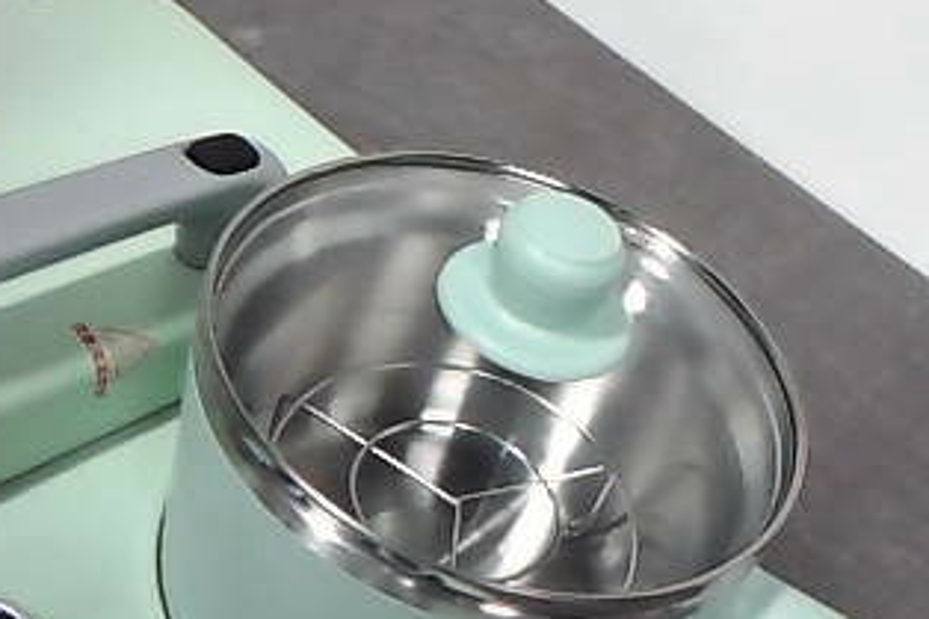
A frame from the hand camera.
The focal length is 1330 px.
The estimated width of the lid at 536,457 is 0.10 meters.
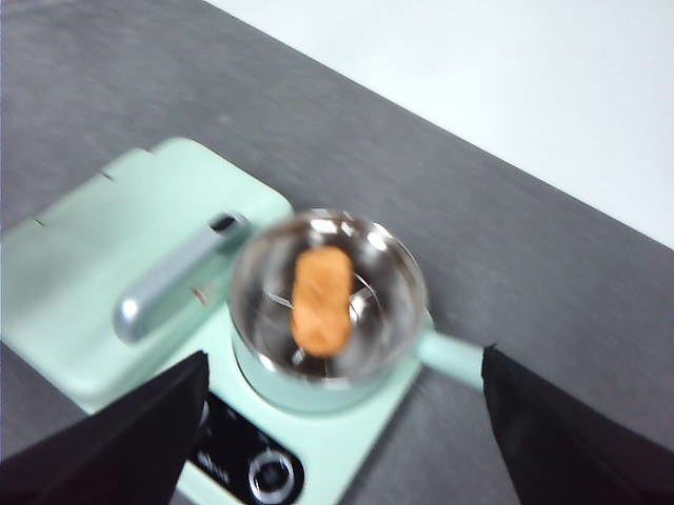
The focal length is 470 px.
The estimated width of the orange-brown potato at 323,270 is 0.04 meters.
